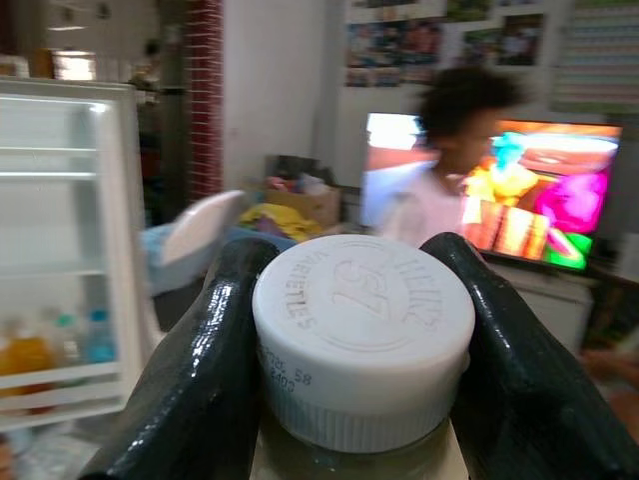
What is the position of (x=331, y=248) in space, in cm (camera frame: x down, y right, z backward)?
(0.2, 0.2, -7.9)

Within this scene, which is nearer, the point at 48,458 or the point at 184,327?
the point at 184,327

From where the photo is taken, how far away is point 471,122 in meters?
0.992

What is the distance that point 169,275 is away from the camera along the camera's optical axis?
0.995 metres

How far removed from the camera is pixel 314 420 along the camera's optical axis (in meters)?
0.062

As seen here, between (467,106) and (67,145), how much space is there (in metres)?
0.873

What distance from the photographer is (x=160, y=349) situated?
6.3 centimetres

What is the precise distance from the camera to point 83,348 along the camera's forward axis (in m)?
0.863

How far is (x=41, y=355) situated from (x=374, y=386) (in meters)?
1.002

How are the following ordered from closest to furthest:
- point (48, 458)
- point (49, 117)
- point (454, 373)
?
point (454, 373) < point (49, 117) < point (48, 458)

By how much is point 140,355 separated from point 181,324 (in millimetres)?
928

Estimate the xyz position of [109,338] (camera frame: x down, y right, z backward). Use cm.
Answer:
(22.3, -45.6, -87.3)

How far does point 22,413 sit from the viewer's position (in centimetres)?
83.4

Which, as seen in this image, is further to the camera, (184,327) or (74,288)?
(74,288)

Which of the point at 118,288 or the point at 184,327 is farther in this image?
the point at 118,288

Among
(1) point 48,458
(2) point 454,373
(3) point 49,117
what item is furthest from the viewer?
(1) point 48,458

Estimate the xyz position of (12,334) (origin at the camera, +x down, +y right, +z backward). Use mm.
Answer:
(205, -637, -835)

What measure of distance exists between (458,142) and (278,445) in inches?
42.35

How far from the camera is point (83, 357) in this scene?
2.826 ft

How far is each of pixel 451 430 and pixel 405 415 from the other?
0.054 feet

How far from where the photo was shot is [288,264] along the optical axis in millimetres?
74

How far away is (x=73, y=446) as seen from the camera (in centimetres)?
110.2

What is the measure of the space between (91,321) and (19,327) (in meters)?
0.138
